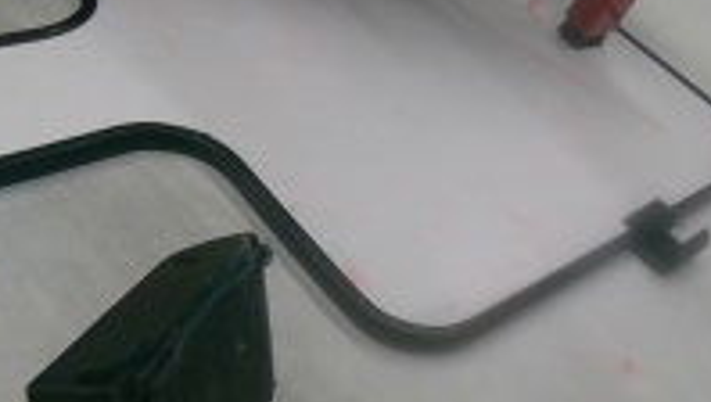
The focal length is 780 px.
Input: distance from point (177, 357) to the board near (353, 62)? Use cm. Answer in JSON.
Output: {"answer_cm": 16.0}
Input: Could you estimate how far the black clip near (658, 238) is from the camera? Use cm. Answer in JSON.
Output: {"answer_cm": 19.5}
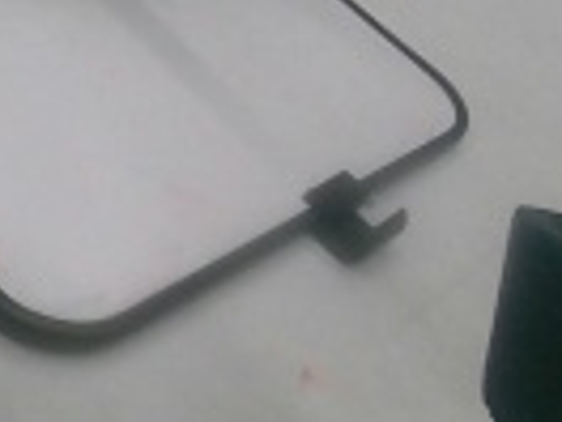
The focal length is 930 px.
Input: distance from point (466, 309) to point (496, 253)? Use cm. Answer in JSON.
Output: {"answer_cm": 2.5}
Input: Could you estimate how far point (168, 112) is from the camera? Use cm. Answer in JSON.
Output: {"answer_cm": 20.6}
